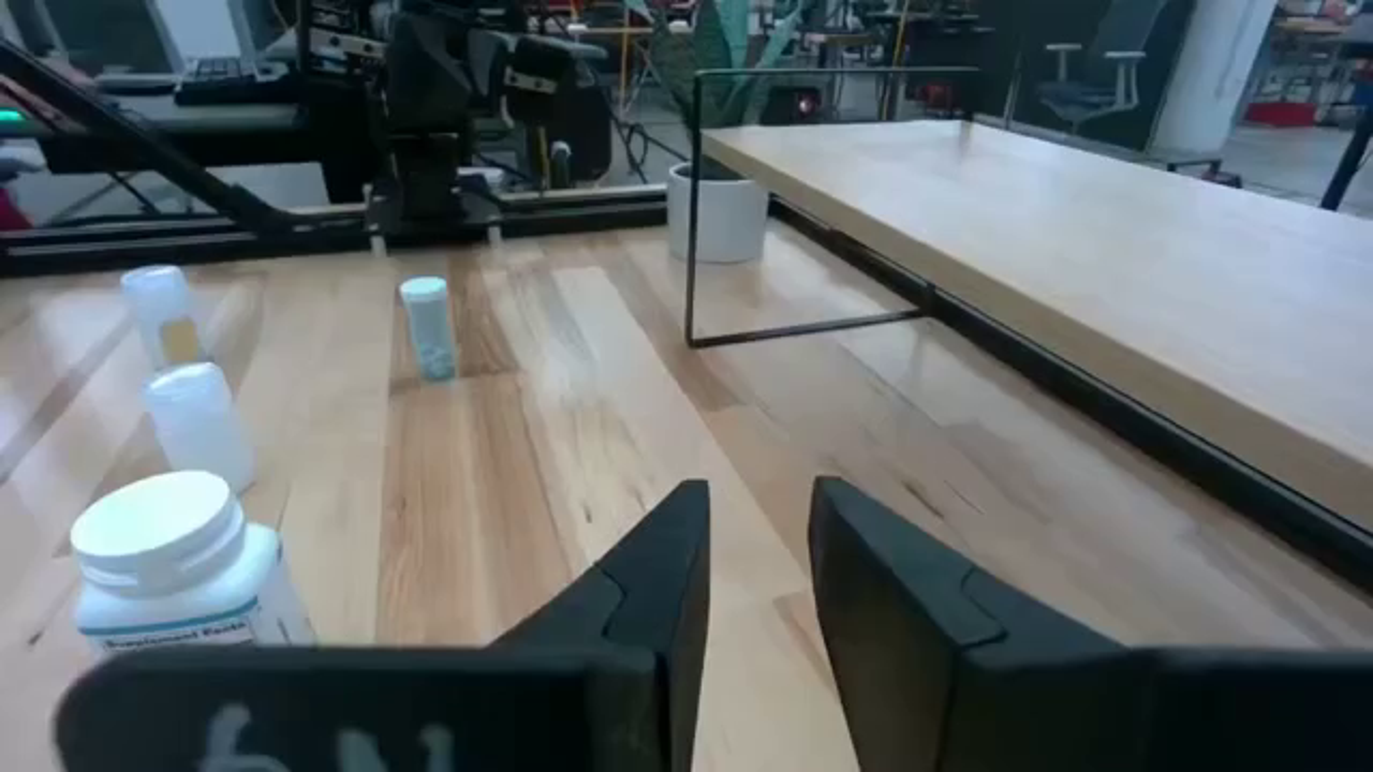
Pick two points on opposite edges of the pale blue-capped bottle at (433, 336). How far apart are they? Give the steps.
Physical span ≈ 6.6 cm
Endpoints: (421, 278), (443, 379)
Span in pixels = √((443 - 421)² + (379 - 278)²) = 103 px
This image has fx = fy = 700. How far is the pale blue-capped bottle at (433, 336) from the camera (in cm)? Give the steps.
Depth = focal length · physical span / span in pixels = 700 · 6.6 / 103 = 44.9 cm
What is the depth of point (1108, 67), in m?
3.03
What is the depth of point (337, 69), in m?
0.47
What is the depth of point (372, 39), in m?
0.48
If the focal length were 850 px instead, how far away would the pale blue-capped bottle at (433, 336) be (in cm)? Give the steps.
Depth = focal length · physical span / span in pixels = 850 · 6.6 / 103 = 54.5 cm
